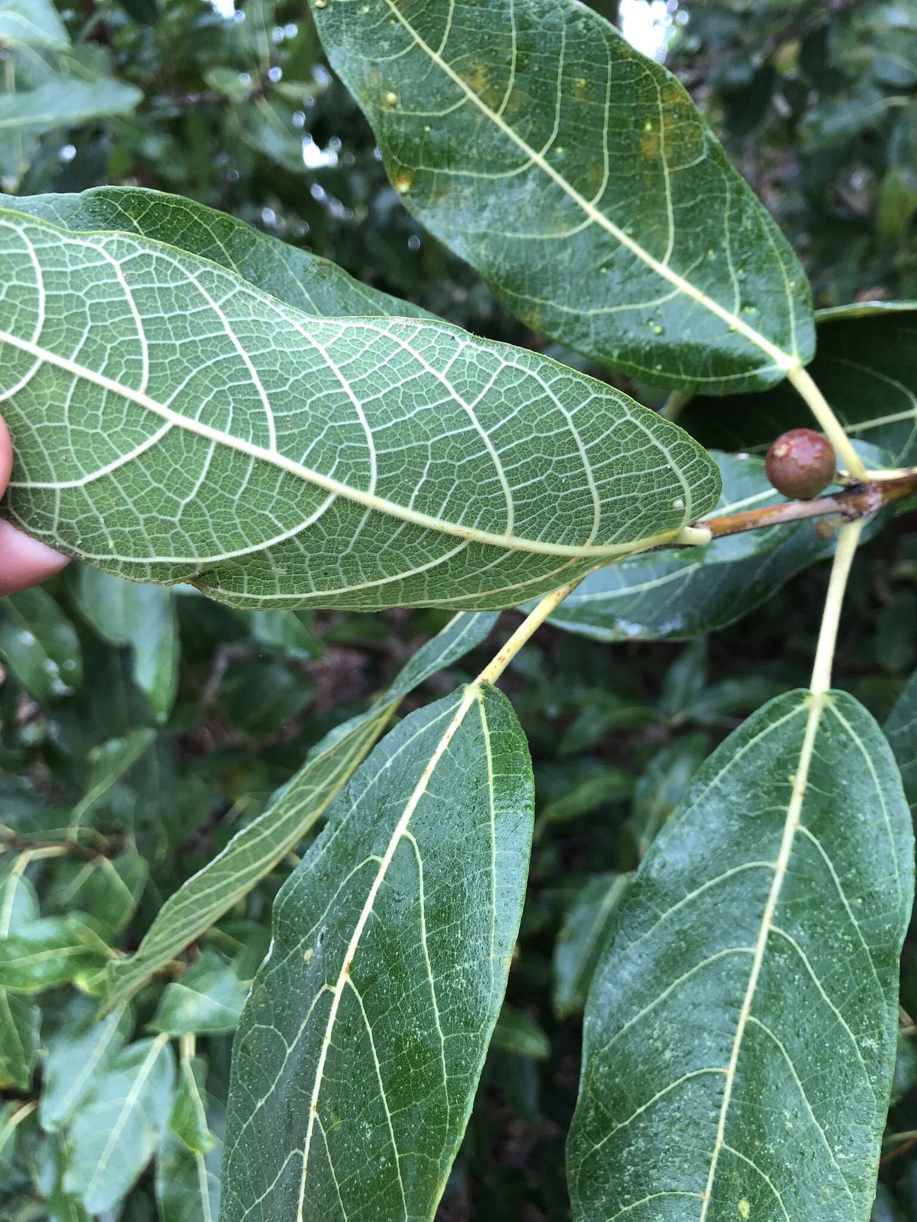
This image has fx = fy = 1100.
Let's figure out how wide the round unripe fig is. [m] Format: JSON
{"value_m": 0.010}
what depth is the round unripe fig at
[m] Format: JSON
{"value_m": 0.163}
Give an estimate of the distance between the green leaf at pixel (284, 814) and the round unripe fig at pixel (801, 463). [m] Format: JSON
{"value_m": 0.094}
